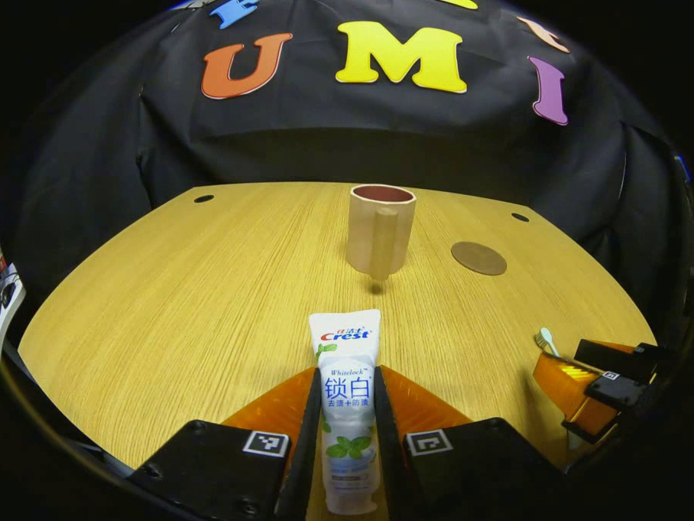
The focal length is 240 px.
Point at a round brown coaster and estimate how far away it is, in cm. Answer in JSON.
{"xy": [478, 257], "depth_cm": 32.7}
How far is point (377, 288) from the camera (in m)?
0.27
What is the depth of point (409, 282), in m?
0.28
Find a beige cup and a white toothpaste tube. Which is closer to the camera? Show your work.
Beige cup: pixel (380, 203), depth ≈ 23.0 cm
White toothpaste tube: pixel (342, 331), depth ≈ 15.3 cm
Depths: 15.3 < 23.0
Answer: white toothpaste tube
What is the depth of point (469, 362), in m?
0.19
